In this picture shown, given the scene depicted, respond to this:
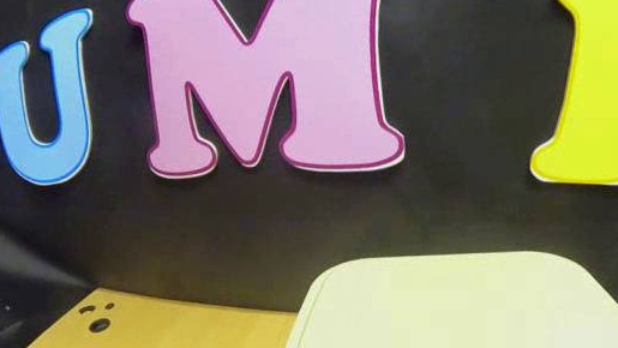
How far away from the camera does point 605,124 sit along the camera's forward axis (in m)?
0.356

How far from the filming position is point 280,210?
53.7 cm

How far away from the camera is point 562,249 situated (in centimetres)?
44.5

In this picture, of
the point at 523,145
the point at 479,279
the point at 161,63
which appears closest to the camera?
the point at 479,279

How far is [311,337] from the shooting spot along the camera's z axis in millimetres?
202

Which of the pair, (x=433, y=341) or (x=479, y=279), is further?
(x=479, y=279)

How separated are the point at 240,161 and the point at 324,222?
0.148 m

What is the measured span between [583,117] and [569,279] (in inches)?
10.26

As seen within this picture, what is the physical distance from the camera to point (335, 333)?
0.202m

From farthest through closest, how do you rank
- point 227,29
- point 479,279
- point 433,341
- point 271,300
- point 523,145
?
1. point 271,300
2. point 227,29
3. point 523,145
4. point 479,279
5. point 433,341

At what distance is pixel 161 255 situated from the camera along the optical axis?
670 millimetres

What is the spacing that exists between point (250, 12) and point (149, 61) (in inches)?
6.45

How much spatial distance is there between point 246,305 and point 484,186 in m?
0.498

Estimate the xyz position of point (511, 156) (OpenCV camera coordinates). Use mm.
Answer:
(237, -28, 413)

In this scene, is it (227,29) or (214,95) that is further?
(214,95)

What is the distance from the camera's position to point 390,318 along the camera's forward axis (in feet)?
0.681

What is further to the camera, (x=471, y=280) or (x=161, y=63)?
(x=161, y=63)

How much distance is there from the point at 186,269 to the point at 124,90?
368 mm

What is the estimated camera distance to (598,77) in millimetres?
337

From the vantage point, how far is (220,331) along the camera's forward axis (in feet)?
2.187

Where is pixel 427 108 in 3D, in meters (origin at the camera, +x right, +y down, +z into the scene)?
(0.131, -0.087, 0.420)

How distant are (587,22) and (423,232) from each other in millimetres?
369

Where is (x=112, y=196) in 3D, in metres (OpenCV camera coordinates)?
(-0.352, 0.030, 0.616)
